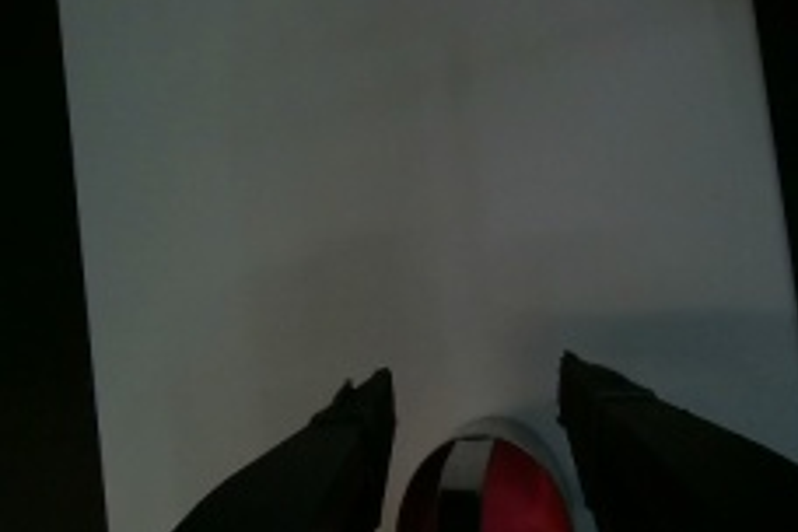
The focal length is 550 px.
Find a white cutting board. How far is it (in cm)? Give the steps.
Location: (453, 138)
Edges: (96, 350), (790, 284)
Span in the image = √((790 − 96)² + (350 − 284)²) = 697 px
Actual span ≈ 27.2 cm
Distance from the camera = focal length × actual span / span in the image = 550 × 27.2 / 697 = 21.5 cm
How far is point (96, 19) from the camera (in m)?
0.238
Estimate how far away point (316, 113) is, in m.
0.219
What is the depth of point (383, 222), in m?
0.212
